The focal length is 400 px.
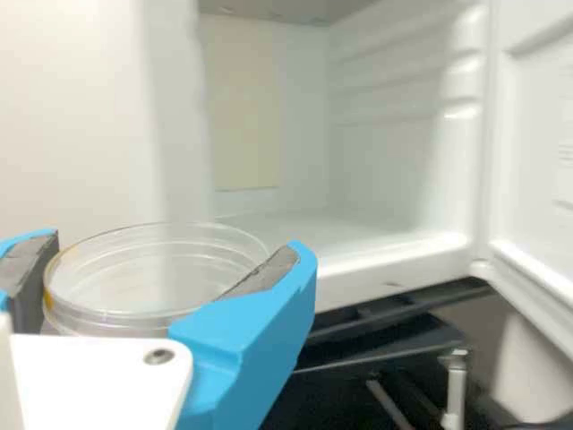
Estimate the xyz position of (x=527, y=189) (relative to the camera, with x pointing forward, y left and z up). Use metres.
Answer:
(0.336, -0.200, 0.021)

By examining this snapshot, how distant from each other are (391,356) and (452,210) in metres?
0.160

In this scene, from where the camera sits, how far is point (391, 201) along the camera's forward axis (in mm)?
469

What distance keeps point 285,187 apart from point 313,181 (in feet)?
0.140

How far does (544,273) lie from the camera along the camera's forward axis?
0.309 m

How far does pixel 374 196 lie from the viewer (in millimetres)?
496

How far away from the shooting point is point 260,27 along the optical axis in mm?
506

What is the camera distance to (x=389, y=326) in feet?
1.106

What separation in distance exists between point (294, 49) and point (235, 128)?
0.417 feet

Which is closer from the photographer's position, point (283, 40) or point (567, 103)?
point (567, 103)

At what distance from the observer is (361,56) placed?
19.02 inches

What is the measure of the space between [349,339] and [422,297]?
0.077 metres

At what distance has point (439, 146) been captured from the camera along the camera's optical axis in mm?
400

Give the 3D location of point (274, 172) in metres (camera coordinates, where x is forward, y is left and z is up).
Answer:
(0.547, 0.016, 0.057)

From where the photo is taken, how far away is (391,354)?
31.8 centimetres

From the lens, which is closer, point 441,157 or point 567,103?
point 567,103

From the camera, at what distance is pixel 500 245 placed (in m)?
0.366

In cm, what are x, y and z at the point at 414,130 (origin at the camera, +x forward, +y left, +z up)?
(42.5, -13.5, 8.8)

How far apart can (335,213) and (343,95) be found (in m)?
0.153

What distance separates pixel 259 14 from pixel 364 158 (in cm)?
21.4
